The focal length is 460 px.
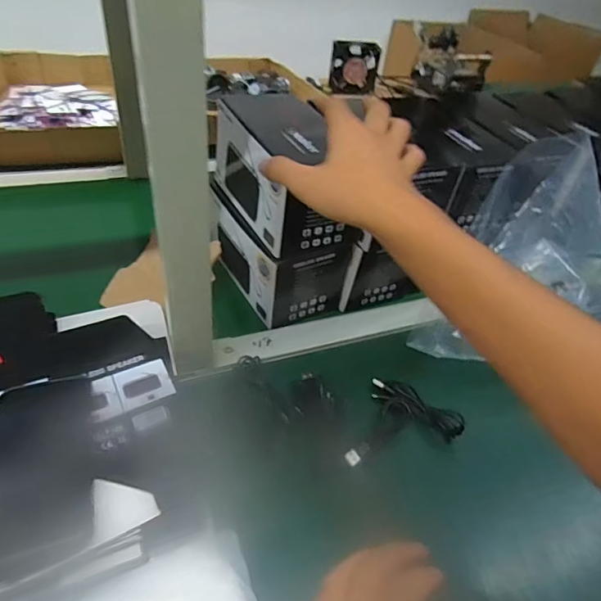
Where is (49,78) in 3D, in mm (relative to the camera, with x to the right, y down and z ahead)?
(-588, -521, 1075)

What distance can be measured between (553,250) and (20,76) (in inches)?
45.83

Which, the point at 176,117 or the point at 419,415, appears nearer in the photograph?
the point at 176,117

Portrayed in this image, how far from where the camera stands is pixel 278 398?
0.464 metres

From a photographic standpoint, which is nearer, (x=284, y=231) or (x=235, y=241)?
(x=284, y=231)

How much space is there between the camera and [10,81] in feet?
3.420

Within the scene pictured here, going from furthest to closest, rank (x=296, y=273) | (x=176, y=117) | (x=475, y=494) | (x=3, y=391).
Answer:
(x=296, y=273) > (x=475, y=494) > (x=3, y=391) > (x=176, y=117)

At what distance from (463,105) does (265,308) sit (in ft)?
3.415

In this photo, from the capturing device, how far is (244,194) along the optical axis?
54.1 centimetres

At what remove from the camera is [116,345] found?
534mm

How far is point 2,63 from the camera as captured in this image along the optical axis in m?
1.022

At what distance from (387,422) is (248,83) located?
3.101 feet

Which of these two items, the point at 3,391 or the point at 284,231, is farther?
the point at 284,231

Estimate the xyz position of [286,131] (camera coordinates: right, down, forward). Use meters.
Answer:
(-0.016, -0.184, 0.500)

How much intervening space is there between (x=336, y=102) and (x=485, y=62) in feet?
3.660

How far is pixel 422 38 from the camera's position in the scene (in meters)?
1.276

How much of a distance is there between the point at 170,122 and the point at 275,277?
226 millimetres

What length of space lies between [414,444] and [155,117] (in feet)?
1.222

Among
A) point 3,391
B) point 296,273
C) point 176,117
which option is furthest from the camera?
point 296,273

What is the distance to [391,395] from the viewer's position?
0.484 m

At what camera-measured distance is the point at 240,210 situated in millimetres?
554

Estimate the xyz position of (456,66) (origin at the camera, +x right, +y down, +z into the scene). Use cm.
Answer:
(42.6, -63.9, 125.3)

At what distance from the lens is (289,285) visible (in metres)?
0.526
